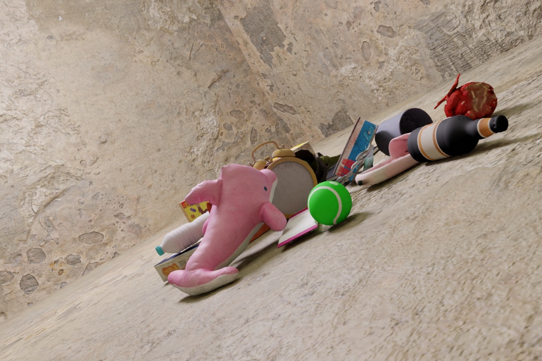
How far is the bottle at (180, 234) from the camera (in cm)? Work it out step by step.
Endpoints: (156, 247), (206, 219)
Physical span: about 11.5 cm
Apparent span = sqrt((206 - 156)^2 + (247 - 219)^2) = 57 px
Focal length: about 470 px
Depth = focal length * physical span / apparent span = 470 * 11.5 / 57 = 94.8 cm
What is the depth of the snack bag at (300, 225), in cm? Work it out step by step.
Endpoints: (277, 245), (318, 222)
Physical span: about 7.9 cm
Apparent span = sqrt((318 - 277)^2 + (245 - 222)^2) = 47 px
Depth = focal length * physical span / apparent span = 470 * 7.9 / 47 = 79.0 cm
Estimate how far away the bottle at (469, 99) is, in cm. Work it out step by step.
Endpoints: (435, 106), (496, 105)
Physical span: about 11.6 cm
Apparent span = sqrt((496 - 435)^2 + (106 - 105)^2) = 61 px
Depth = focal length * physical span / apparent span = 470 * 11.6 / 61 = 89.4 cm
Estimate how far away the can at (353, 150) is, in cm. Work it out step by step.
Endpoints: (369, 121), (340, 182)
Physical span: about 13.8 cm
Apparent span = sqrt((369 - 340)^2 + (182 - 121)^2) = 68 px
Depth = focal length * physical span / apparent span = 470 * 13.8 / 68 = 95.4 cm
